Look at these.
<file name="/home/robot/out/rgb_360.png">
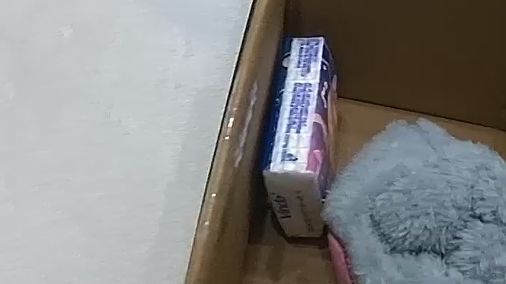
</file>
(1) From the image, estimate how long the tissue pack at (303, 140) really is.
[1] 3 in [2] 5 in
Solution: [1] 3 in
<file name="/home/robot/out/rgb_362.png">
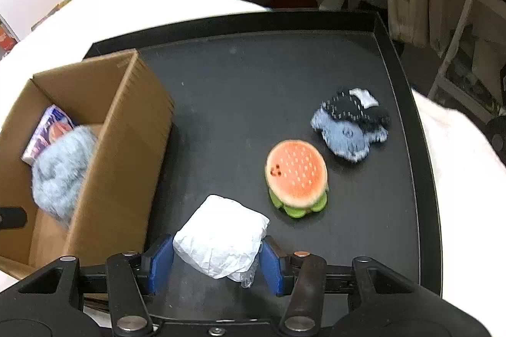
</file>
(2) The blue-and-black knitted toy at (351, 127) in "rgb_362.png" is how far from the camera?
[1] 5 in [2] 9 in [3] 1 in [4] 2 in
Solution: [2] 9 in
